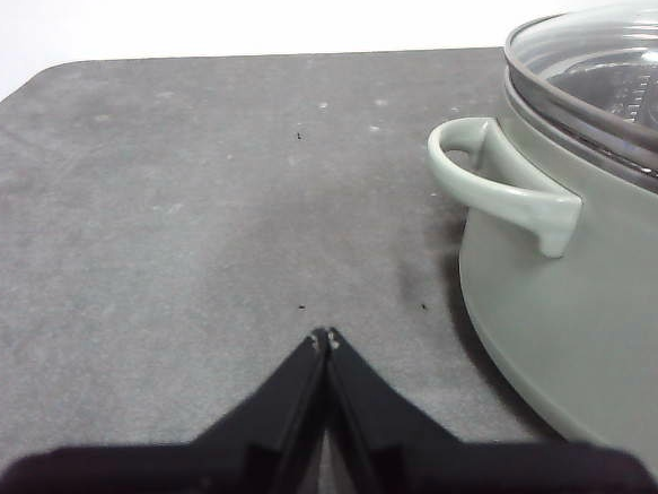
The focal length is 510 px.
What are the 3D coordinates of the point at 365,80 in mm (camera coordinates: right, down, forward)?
(44, -204, 629)

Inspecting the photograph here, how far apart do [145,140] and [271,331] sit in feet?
0.98

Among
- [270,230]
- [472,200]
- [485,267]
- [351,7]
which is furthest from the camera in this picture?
[351,7]

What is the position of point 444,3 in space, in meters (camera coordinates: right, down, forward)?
(0.157, -0.331, 0.700)

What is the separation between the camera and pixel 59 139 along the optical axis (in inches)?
19.66

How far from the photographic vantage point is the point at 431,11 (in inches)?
27.76

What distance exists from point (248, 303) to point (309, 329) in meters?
0.04

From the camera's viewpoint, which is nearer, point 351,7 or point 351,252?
point 351,252

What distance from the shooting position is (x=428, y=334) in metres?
0.28

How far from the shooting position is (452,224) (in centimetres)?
37.0

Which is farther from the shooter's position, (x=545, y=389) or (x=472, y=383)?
(x=472, y=383)

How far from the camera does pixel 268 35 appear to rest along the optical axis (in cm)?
70.6

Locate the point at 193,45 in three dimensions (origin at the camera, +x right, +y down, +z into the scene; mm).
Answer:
(-187, -278, 707)

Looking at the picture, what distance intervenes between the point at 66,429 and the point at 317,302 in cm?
14.1

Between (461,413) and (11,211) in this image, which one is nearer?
(461,413)

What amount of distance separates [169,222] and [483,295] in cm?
23.8

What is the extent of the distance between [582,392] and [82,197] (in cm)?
37.3

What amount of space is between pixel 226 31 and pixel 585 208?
2.098 ft

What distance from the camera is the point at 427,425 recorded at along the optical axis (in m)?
0.08

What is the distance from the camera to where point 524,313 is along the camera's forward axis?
20.9 centimetres

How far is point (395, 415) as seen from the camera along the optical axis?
8.7 cm

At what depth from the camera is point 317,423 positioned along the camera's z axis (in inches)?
4.36

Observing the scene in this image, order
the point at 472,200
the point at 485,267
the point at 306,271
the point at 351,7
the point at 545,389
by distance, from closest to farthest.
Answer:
1. the point at 472,200
2. the point at 545,389
3. the point at 485,267
4. the point at 306,271
5. the point at 351,7
